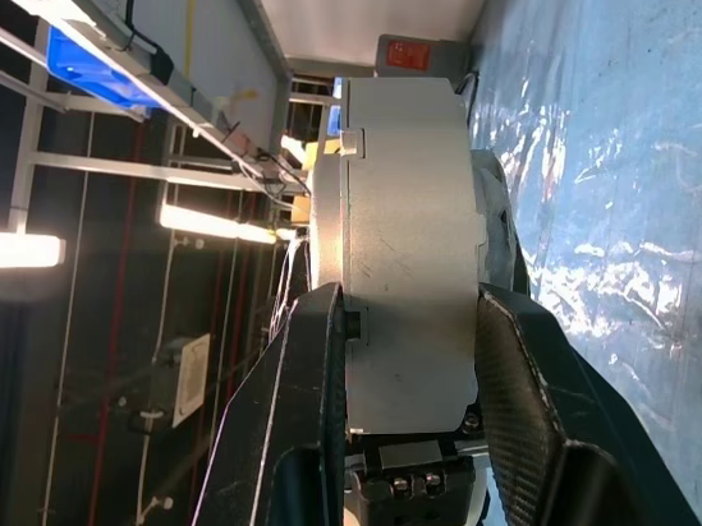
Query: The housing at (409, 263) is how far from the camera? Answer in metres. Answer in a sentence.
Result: From the lens, the housing at (409, 263) is about 0.092 metres away.
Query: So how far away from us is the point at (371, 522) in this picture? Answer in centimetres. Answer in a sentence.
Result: The distance between the lens and the point at (371, 522) is 13.4 centimetres.
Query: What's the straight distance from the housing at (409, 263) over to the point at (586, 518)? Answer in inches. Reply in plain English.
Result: Straight-line distance, the housing at (409, 263) to the point at (586, 518): 1.8 inches.
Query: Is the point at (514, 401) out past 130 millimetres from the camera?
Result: No.
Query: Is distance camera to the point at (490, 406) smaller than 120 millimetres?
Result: Yes.
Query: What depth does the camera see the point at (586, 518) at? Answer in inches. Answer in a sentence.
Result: The range from the camera to the point at (586, 518) is 2.5 inches.
